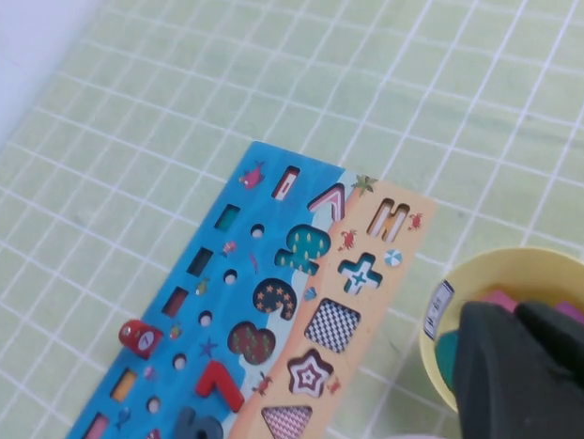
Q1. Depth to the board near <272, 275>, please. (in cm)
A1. 47.1 cm or so.

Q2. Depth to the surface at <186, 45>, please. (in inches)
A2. Around 25.7 in.

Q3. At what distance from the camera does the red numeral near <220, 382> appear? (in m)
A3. 0.436 m.

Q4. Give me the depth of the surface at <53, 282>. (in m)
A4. Depth: 0.546 m.

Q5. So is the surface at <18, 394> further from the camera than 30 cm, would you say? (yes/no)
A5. Yes

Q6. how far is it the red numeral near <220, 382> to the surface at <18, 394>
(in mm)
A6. Around 193 mm.

